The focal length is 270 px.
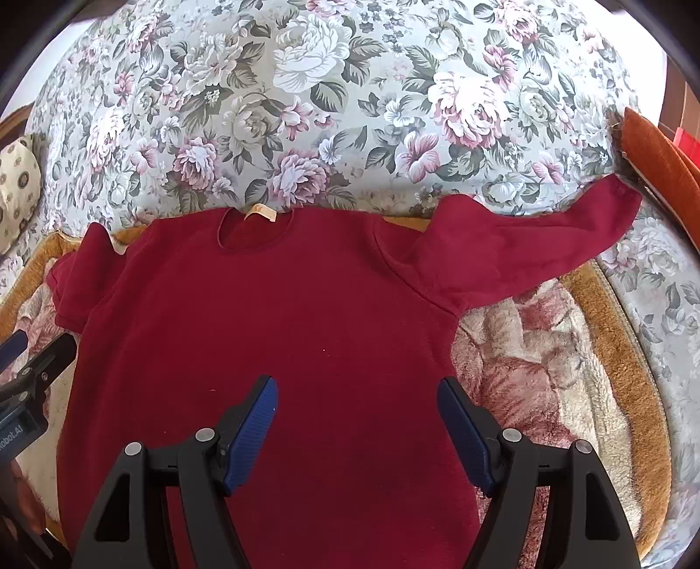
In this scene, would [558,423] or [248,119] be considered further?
[248,119]

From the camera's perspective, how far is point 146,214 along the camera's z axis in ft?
1.07

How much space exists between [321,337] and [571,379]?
226mm

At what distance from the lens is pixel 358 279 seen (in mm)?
236

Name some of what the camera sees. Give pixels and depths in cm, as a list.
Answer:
- tan label [263,211]: 31.4 cm

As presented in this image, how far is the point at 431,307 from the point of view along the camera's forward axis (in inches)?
8.08

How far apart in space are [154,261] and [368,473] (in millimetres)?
306

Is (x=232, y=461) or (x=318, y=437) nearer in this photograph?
(x=232, y=461)

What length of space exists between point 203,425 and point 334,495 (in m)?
0.10

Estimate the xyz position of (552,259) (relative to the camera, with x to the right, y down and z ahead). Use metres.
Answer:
(0.232, -0.060, 0.246)

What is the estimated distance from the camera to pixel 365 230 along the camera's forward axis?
278 mm

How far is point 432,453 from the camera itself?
14.0 cm

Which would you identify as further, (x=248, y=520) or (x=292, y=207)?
(x=292, y=207)

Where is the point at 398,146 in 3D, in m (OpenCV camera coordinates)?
(0.057, -0.205, 0.288)

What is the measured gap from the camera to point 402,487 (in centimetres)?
12.8

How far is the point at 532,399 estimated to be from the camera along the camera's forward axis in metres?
0.17

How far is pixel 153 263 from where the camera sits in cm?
24.8

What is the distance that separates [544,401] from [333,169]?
1.099 ft
